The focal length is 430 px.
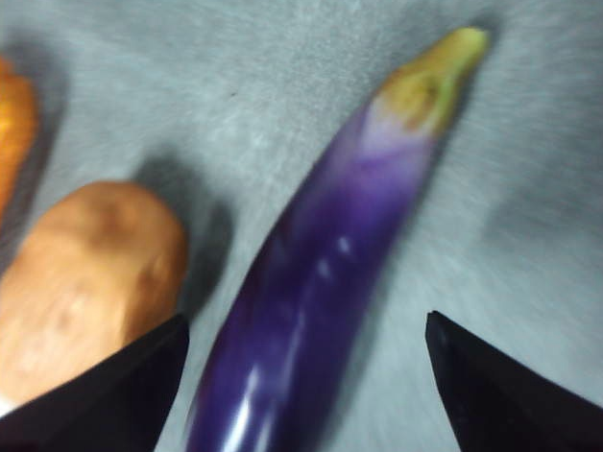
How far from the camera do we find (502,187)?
0.477 ft

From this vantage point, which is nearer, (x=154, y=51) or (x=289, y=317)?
(x=289, y=317)

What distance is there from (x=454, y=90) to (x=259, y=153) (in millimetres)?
73

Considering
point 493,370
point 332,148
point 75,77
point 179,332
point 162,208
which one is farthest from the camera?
point 75,77

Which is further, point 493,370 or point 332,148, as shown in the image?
point 332,148

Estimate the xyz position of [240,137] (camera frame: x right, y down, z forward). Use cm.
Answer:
(-2.4, -3.4, 16.7)

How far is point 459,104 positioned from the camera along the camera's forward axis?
145mm

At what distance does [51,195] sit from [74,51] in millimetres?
63

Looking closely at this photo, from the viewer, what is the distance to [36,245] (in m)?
0.144

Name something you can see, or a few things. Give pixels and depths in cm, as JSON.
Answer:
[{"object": "eggplant", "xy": [314, 273], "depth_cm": 12.7}]

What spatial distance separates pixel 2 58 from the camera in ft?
0.622

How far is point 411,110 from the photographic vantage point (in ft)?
0.410

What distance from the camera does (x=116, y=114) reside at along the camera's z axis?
0.590 feet

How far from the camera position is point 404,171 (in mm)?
129

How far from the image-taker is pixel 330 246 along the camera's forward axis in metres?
0.127

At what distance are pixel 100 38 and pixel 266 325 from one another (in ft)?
0.446

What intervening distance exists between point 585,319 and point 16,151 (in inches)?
8.75

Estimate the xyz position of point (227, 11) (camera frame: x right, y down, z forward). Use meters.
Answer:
(-0.027, -0.080, 0.161)
